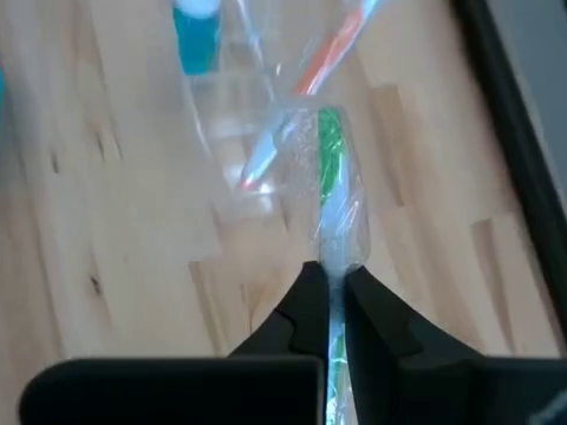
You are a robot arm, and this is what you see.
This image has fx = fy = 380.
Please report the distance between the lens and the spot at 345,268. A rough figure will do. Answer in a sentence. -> The spot at 345,268 sits about 10 cm away.
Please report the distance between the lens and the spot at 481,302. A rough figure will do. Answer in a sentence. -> The spot at 481,302 sits about 27 cm away.
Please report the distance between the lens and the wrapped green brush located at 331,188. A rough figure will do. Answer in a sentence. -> The wrapped green brush located at 331,188 sits about 10 cm away.
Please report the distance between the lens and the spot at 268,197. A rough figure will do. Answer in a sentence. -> The spot at 268,197 sits about 25 cm away.
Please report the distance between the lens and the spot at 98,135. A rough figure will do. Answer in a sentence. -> The spot at 98,135 sits about 24 cm away.
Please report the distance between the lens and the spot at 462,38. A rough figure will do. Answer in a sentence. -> The spot at 462,38 sits about 31 cm away.
